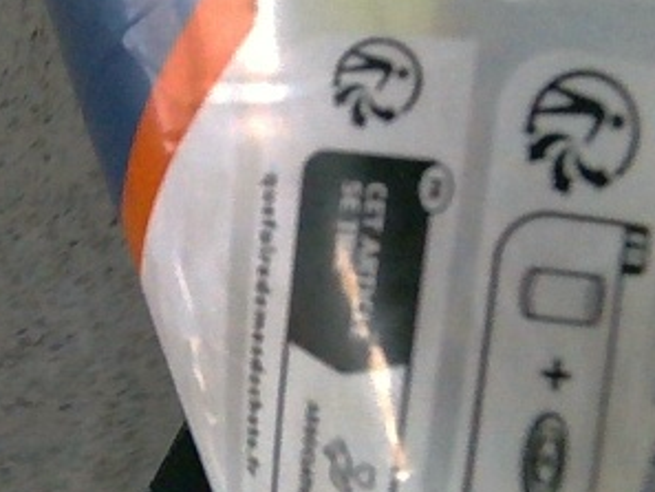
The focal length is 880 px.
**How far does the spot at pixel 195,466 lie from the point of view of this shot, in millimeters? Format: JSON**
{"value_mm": 79}

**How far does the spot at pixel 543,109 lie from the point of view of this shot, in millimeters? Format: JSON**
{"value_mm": 64}

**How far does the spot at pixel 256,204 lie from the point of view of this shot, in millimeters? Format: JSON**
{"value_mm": 67}

